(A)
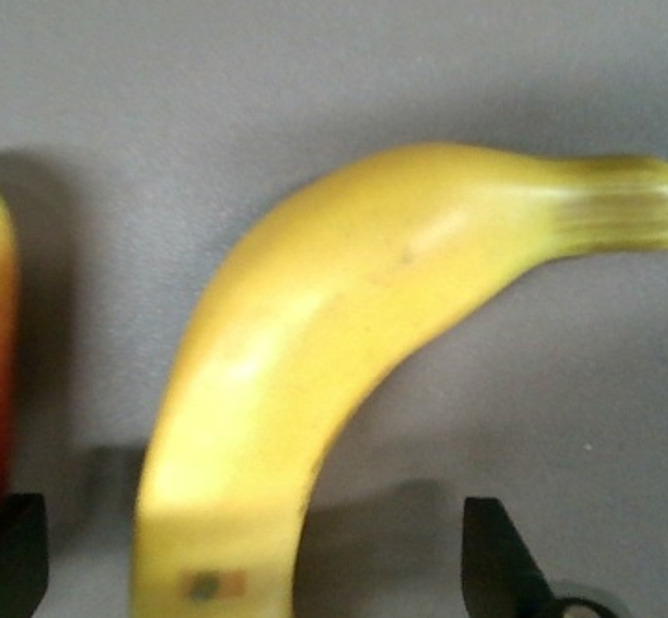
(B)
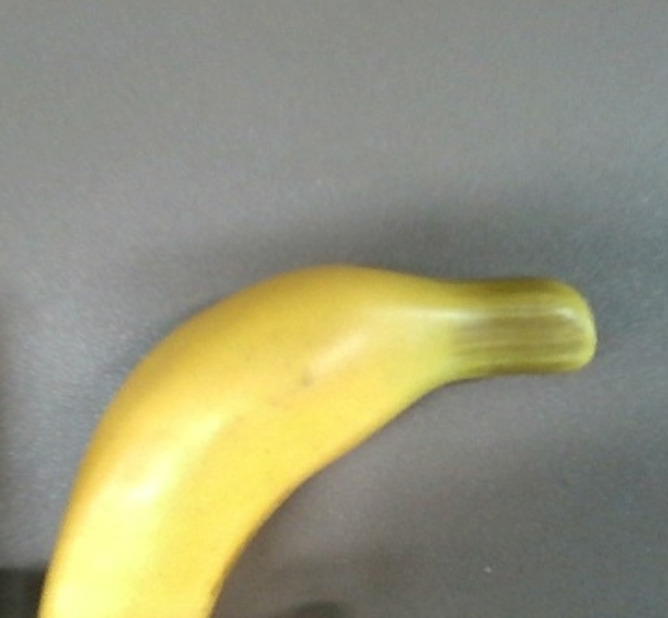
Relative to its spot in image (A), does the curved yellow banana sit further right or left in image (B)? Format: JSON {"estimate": "left"}
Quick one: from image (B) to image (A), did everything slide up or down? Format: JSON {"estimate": "up"}
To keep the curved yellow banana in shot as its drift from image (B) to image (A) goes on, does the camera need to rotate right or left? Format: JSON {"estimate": "right"}
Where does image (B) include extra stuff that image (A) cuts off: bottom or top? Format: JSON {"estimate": "top"}
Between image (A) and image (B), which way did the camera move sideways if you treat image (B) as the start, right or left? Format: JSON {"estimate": "left"}
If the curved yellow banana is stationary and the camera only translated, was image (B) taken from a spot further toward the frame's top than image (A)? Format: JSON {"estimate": "yes"}
